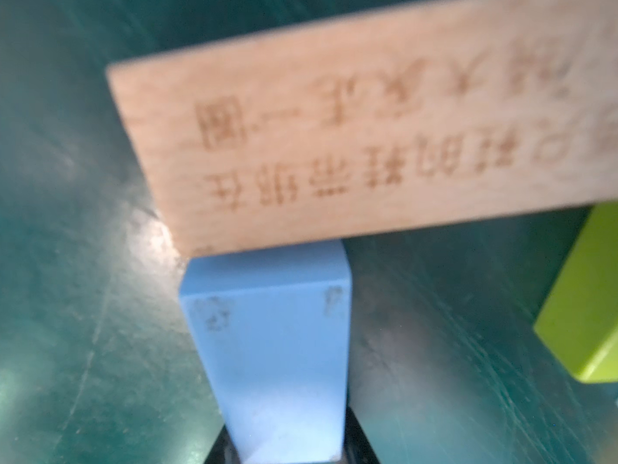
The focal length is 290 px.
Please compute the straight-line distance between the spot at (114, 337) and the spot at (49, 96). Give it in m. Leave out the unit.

0.055

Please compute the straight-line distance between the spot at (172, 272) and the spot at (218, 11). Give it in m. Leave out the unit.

0.047

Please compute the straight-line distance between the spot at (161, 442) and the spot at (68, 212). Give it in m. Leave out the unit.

0.090

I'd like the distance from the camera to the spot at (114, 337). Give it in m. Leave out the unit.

0.072

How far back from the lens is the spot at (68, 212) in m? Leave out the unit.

0.053

